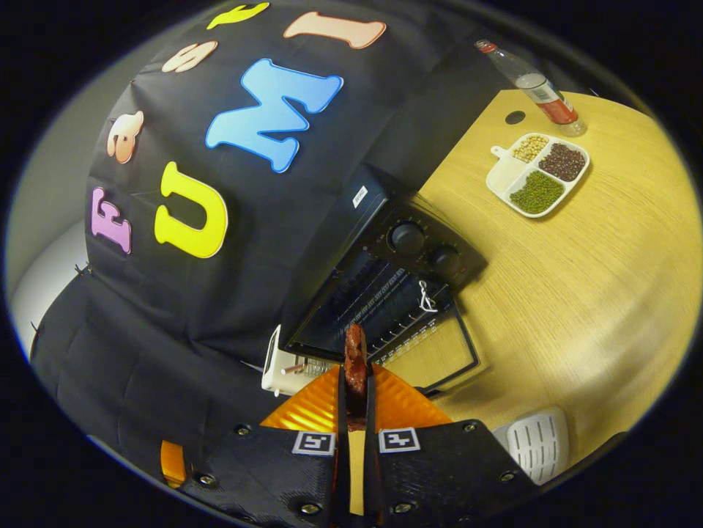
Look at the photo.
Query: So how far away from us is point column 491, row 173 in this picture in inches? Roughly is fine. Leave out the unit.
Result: 13
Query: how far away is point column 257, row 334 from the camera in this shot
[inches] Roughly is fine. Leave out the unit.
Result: 35
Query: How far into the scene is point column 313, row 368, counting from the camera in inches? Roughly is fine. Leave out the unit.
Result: 21
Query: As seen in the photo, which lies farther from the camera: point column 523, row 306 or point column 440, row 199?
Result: point column 440, row 199
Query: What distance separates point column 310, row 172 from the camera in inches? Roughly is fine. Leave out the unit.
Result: 21
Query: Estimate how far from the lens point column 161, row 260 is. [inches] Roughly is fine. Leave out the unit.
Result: 27
